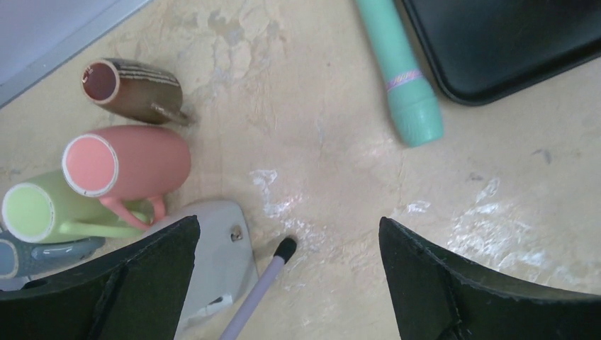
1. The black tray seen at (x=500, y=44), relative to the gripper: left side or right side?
Right.
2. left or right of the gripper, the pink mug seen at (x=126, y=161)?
Left.
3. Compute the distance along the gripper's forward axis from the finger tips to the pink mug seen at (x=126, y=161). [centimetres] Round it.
About 11 cm.
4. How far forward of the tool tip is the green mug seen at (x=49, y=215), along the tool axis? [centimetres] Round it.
About 8 cm.
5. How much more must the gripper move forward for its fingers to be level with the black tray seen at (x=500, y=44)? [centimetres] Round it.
About 22 cm.
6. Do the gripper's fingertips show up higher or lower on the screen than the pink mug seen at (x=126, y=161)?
Lower.
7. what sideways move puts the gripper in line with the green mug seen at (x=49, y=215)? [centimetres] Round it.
23 cm left.
